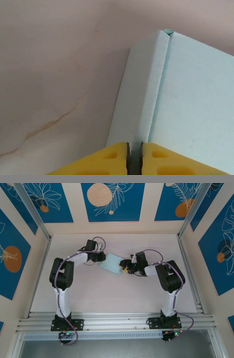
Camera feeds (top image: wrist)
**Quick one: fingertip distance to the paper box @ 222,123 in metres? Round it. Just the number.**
0.05

